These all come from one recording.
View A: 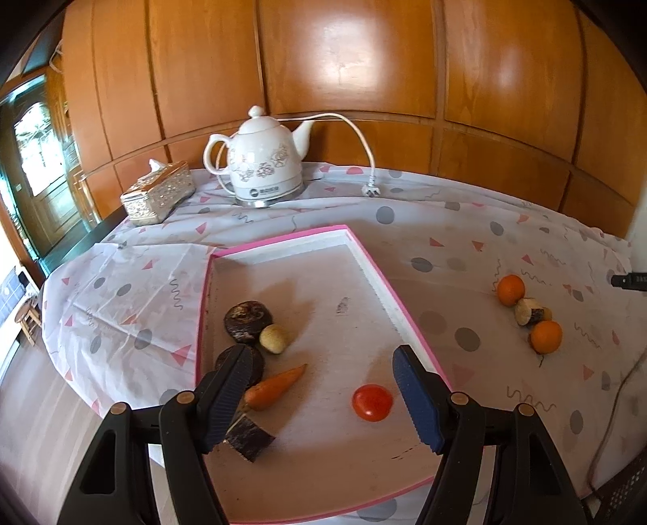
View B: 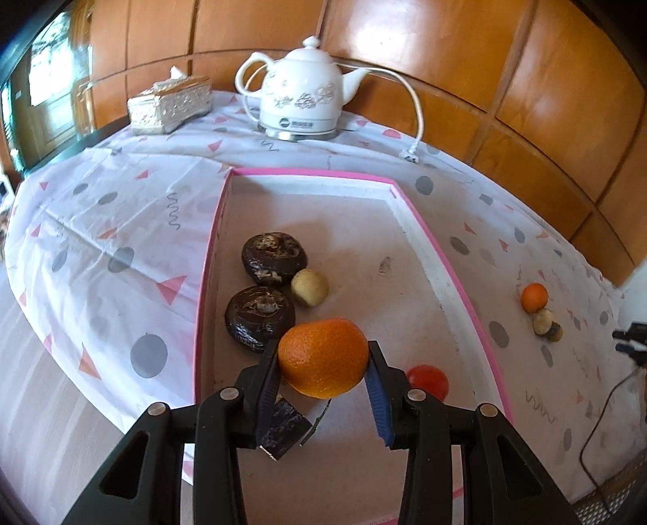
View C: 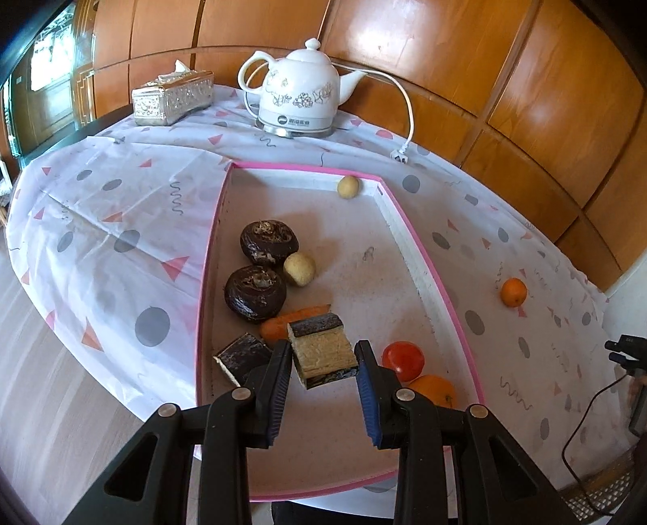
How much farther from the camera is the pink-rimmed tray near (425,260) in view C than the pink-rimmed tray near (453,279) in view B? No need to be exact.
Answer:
33 mm
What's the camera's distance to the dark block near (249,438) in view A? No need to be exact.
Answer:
134 mm
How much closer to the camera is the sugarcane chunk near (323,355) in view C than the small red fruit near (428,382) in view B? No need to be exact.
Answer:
32 mm
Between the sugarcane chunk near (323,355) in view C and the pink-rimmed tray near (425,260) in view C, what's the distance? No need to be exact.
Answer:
159 mm
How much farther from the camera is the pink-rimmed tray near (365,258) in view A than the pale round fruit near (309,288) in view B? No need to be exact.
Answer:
115 mm
